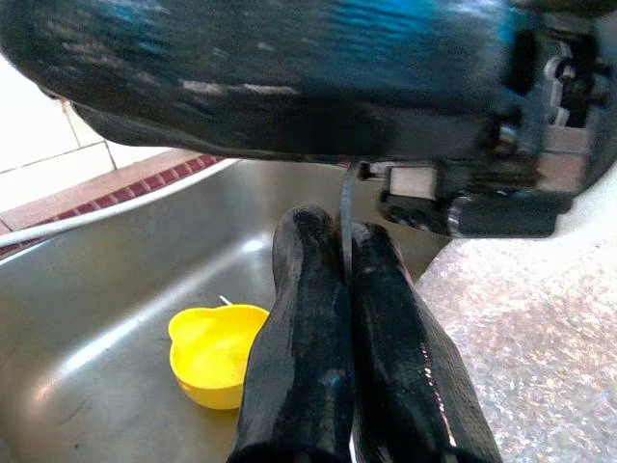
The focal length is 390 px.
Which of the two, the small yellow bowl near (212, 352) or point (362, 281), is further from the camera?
The small yellow bowl near (212, 352)

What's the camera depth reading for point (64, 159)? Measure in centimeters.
Approximately 44 centimetres

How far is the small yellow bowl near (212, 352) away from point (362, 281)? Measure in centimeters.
Approximately 36 centimetres

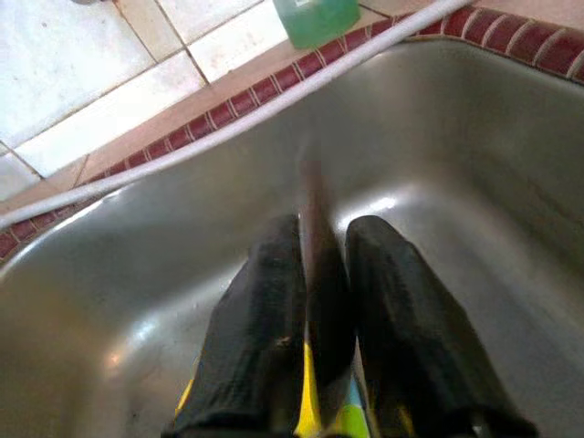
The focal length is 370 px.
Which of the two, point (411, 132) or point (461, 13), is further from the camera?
Point (411, 132)

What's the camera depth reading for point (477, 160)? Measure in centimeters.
Approximately 27 centimetres

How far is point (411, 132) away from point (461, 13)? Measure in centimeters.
Approximately 9 centimetres

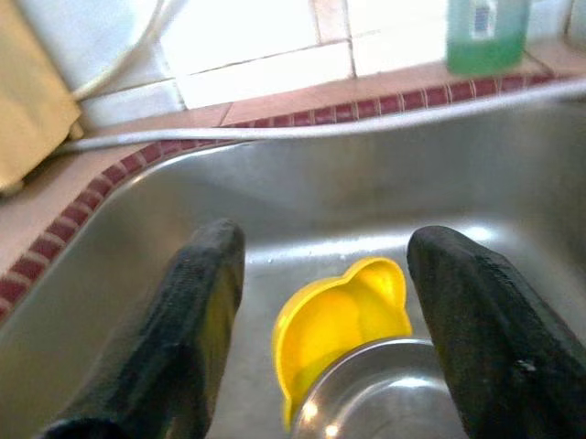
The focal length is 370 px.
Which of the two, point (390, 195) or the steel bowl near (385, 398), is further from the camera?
Point (390, 195)

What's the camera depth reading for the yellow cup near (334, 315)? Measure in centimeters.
Approximately 29 centimetres

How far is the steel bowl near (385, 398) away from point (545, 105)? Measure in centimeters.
Approximately 25 centimetres

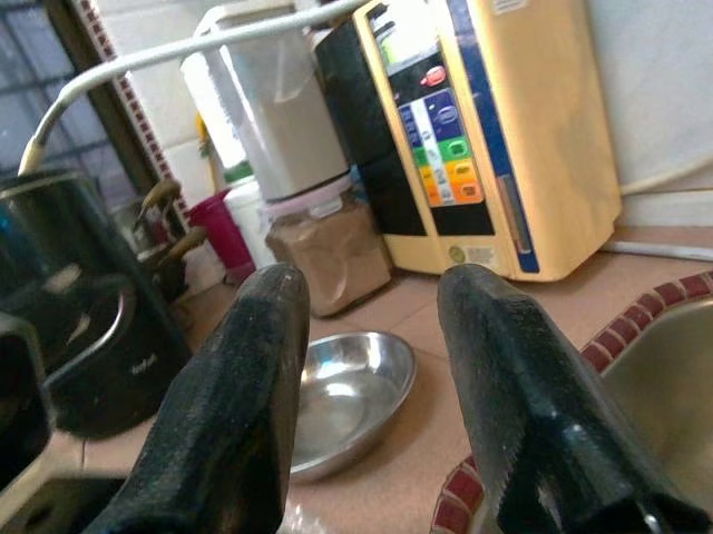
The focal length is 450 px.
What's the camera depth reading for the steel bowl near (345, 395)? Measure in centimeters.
Approximately 36 centimetres

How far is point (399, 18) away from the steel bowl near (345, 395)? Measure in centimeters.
Approximately 32 centimetres

